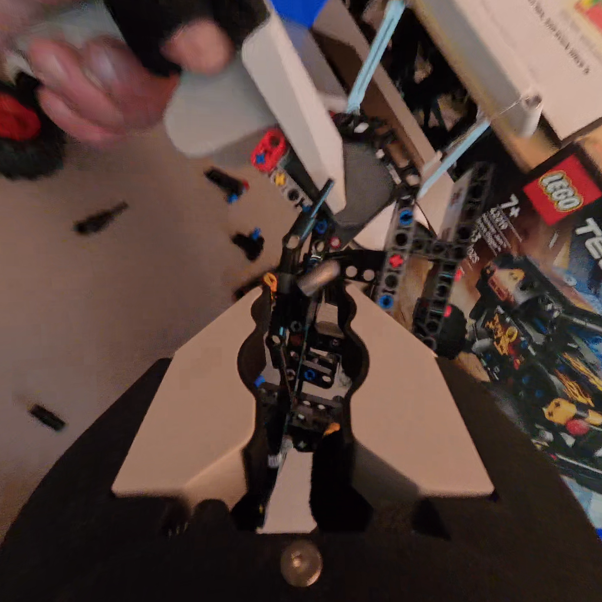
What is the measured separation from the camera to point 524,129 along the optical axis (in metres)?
0.277

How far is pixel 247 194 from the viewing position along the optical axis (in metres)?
0.317

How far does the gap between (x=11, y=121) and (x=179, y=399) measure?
0.741ft

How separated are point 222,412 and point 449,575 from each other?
0.165 feet

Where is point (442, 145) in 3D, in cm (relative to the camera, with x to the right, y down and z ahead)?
(75.9, -82.6, 192.0)

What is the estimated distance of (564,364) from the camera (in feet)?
0.790

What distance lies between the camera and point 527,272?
24.1cm

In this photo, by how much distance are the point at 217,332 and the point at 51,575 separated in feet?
0.206

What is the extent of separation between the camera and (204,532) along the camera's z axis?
0.177ft

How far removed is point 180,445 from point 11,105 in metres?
0.245

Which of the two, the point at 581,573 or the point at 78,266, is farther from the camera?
the point at 78,266

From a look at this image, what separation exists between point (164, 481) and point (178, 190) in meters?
0.253

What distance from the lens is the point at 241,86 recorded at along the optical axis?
0.135m

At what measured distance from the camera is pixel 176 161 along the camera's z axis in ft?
0.946

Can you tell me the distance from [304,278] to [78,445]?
88mm

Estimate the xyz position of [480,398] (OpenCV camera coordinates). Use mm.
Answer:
(42, 23, 80)

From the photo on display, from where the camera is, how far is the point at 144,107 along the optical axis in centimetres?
16.2

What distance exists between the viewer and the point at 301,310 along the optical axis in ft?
0.463

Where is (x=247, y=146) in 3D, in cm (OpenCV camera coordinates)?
(-2.7, -7.7, 18.1)
